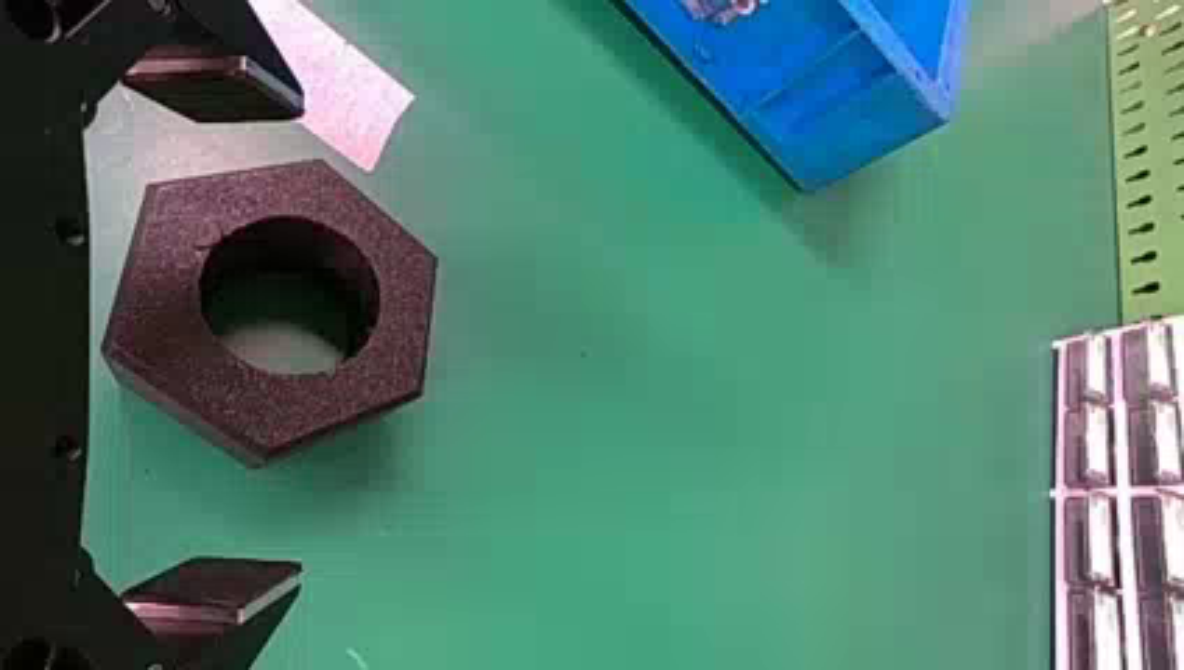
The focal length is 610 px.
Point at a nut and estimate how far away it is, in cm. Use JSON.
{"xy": [154, 263], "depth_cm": 16.3}
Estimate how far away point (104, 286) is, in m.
0.197
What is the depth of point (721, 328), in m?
0.353
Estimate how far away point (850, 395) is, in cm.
40.4
